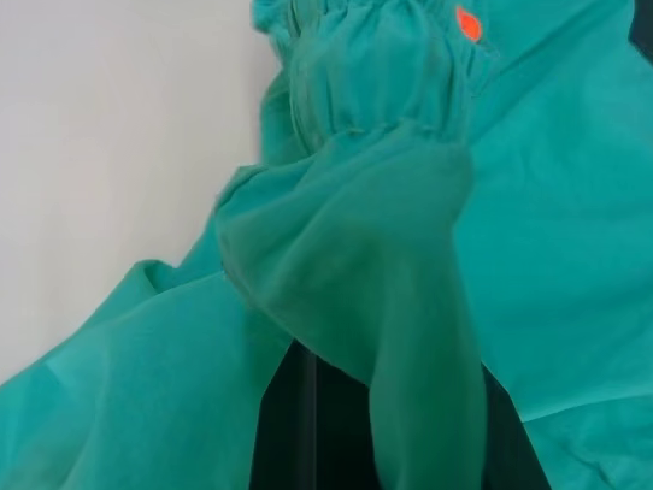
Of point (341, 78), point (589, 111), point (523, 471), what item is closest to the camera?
point (523, 471)

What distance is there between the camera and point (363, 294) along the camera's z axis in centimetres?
6.4

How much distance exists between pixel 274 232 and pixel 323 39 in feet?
0.174

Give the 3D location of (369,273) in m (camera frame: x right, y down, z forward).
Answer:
(0.006, 0.004, 0.064)

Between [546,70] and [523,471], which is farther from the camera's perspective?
[546,70]

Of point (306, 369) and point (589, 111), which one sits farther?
point (589, 111)

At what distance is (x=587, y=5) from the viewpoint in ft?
0.624

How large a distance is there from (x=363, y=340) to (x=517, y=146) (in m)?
0.127

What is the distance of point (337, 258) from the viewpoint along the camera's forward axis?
0.065 meters

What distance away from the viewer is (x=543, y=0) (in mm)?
189

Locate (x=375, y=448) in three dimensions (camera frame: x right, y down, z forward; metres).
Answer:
(0.006, 0.027, 0.062)

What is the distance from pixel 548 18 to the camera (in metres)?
0.185

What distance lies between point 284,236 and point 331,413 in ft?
0.095

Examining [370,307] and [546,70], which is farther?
[546,70]

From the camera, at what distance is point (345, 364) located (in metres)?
0.066

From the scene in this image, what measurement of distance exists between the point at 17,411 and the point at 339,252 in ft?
0.593

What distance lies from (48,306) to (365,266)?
0.745ft

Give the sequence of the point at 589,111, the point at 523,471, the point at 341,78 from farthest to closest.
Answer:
the point at 589,111 > the point at 341,78 > the point at 523,471

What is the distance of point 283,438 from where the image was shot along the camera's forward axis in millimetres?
60

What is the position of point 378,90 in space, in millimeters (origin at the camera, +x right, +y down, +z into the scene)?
(11, -33, 101)

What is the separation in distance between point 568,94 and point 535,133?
0.025m

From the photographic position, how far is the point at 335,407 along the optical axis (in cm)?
6.2

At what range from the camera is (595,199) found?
16.1 cm
